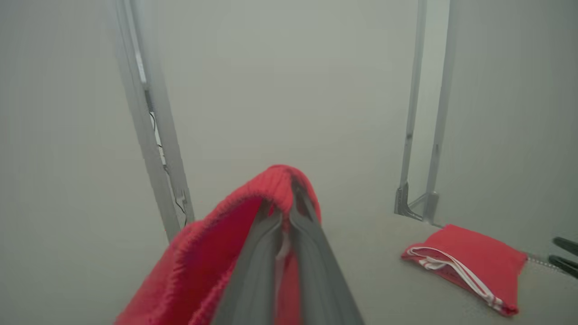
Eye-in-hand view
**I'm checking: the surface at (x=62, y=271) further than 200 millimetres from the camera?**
yes

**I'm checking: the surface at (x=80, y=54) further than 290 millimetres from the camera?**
yes

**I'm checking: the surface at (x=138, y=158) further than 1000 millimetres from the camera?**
no

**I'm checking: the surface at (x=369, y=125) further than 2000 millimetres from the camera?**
no

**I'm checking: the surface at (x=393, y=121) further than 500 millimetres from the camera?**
yes

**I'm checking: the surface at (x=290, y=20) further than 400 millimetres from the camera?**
yes

